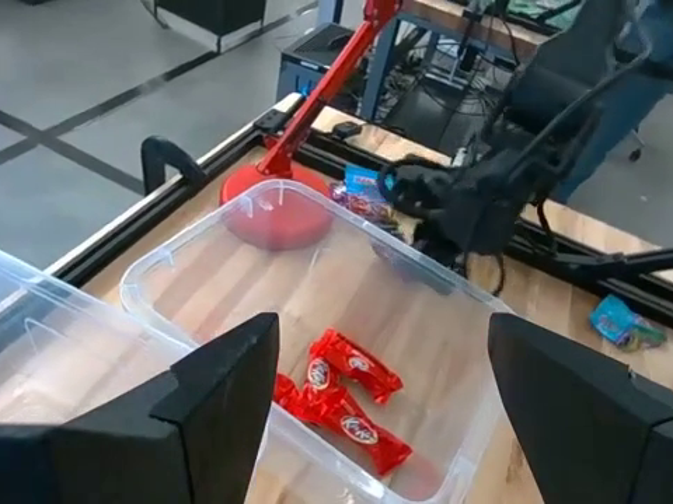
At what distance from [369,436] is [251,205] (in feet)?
0.771

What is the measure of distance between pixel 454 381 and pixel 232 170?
0.405 metres

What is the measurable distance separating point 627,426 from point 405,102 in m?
2.413

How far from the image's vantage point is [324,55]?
172.7 cm

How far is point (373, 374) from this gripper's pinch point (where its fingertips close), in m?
0.345

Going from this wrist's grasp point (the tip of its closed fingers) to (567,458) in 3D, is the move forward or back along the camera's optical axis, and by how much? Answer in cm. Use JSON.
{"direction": "back", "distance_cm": 3.4}

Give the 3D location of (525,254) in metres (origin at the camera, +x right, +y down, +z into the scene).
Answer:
(0.260, 0.003, 0.619)

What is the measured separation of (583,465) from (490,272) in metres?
0.552

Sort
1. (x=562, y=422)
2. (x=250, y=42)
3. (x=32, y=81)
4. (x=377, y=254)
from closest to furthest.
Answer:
1. (x=562, y=422)
2. (x=377, y=254)
3. (x=32, y=81)
4. (x=250, y=42)

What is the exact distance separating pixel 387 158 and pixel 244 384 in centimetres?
67.8

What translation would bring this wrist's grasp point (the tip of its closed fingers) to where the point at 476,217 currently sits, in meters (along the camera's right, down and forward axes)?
(0.103, -0.048, 0.265)

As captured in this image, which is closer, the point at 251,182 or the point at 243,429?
the point at 243,429

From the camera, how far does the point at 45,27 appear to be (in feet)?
8.769

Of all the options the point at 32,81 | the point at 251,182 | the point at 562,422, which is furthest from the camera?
the point at 32,81

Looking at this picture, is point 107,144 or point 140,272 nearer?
point 140,272

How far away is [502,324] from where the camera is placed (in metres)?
0.099

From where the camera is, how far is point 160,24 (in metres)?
2.982

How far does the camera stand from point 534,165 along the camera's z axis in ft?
1.183

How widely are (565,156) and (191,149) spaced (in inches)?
79.67

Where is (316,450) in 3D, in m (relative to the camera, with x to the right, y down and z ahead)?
(-0.012, 0.114, 0.259)

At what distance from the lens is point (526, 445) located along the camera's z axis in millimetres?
88

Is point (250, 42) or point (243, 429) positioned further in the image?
point (250, 42)

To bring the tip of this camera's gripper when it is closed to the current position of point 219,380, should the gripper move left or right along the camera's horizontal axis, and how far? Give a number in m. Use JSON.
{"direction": "left", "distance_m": 0.032}

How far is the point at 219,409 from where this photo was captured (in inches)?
2.80

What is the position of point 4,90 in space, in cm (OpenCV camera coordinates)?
(-157.8, -77.1, 219.0)

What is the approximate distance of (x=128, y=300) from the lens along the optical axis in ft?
0.984

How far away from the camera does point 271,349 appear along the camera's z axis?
0.099 m
